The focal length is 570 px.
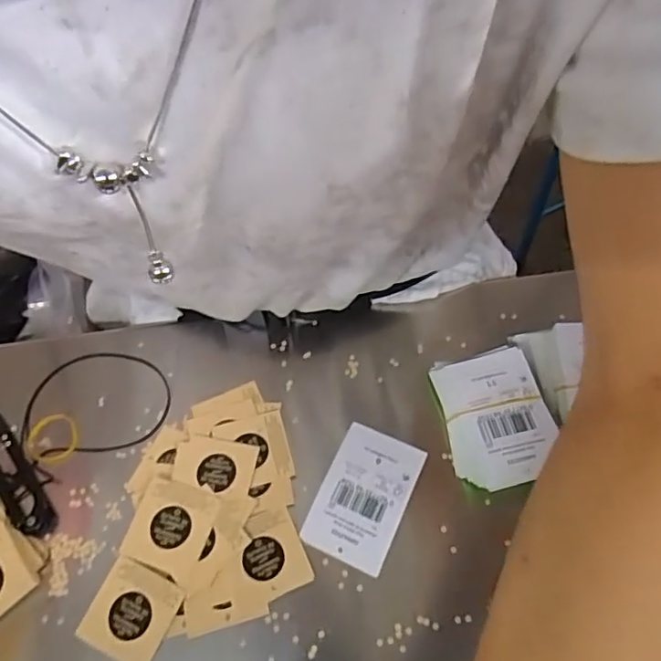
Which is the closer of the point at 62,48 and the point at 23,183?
the point at 62,48

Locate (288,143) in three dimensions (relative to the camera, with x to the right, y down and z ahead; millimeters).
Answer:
(-13, -57, 174)

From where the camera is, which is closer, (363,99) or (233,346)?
(363,99)

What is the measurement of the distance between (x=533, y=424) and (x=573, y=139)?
197 mm

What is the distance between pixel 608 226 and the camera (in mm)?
169

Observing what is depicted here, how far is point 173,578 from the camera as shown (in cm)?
30.7

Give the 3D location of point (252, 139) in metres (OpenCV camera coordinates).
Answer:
(-0.024, -0.060, 0.176)

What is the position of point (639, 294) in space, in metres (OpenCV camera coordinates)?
(0.091, -0.011, 0.167)

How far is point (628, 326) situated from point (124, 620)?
0.282 meters

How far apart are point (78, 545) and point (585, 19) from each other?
339mm

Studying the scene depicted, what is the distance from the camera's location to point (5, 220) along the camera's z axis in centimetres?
19.4

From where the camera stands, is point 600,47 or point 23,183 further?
point 23,183

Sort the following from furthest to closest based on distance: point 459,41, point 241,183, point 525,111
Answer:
point 241,183, point 525,111, point 459,41

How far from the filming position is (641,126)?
0.142 meters

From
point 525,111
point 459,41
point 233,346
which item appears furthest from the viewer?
point 233,346

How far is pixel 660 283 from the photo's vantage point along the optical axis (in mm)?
161

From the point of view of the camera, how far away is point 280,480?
1.099 feet

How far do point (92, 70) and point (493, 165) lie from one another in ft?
0.441

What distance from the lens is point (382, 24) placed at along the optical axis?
14.4 centimetres

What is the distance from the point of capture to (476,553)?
1.457ft

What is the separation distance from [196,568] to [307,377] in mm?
154

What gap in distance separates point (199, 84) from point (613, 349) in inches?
5.85

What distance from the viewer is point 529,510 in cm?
20.5
